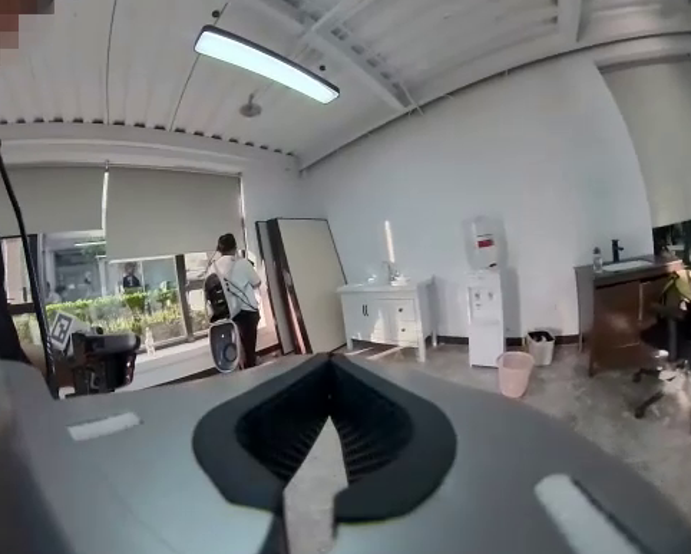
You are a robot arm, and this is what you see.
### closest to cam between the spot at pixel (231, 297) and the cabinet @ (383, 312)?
spot at pixel (231, 297)

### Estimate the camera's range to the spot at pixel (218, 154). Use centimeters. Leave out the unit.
237.9

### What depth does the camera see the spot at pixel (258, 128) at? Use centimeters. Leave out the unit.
233.7

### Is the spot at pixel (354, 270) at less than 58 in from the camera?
no

